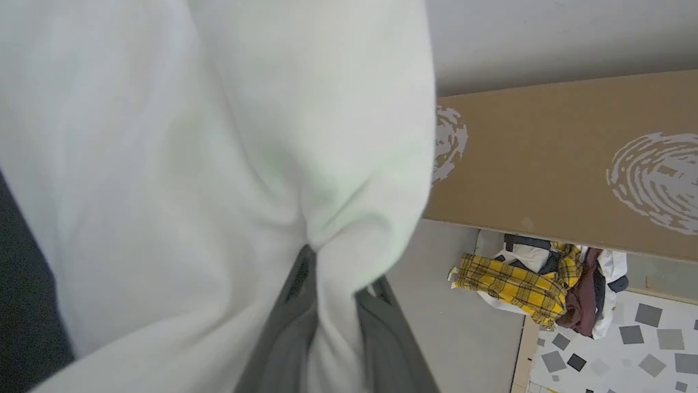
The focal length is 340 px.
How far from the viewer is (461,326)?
1.223 m

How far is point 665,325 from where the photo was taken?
146.3 cm

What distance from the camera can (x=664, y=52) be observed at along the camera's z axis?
504 millimetres

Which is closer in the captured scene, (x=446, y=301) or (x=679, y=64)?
(x=679, y=64)

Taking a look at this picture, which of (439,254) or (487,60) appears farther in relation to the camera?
(439,254)

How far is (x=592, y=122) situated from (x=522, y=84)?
183 millimetres

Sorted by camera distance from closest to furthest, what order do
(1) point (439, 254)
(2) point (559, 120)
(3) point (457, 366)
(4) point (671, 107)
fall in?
(4) point (671, 107) → (2) point (559, 120) → (1) point (439, 254) → (3) point (457, 366)

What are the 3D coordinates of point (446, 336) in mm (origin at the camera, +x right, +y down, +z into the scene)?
(329, 481, 1147)

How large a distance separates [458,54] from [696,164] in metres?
0.371

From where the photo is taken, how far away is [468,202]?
0.636 meters

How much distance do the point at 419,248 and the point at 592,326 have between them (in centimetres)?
60.2

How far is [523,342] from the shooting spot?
1680mm

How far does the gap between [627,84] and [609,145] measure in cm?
9.2

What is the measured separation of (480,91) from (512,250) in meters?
0.567

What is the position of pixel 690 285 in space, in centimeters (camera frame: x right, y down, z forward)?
(148.8, 38.7, 145.2)

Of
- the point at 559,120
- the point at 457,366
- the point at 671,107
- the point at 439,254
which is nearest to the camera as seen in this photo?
the point at 671,107

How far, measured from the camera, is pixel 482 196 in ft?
2.041

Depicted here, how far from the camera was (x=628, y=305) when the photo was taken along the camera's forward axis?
1563 millimetres

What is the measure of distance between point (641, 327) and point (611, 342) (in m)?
0.142

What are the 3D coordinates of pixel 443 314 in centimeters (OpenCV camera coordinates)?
(31.0, 39.4, 111.7)

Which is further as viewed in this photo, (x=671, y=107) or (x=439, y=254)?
(x=439, y=254)

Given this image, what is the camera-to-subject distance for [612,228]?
486 millimetres

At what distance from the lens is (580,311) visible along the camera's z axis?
1003 mm
